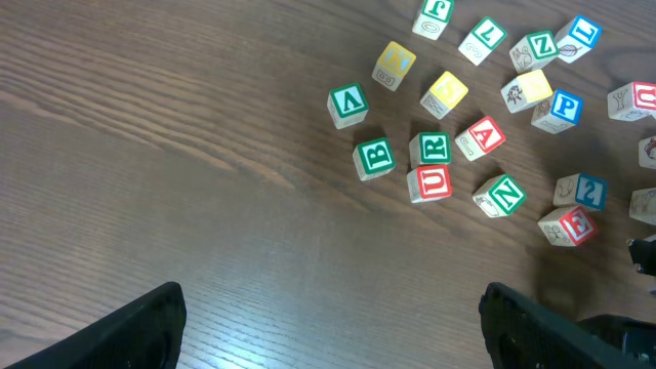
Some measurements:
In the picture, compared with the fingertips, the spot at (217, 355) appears lower.
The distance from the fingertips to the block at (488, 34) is 35.1 cm.
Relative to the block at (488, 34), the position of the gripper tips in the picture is lower.
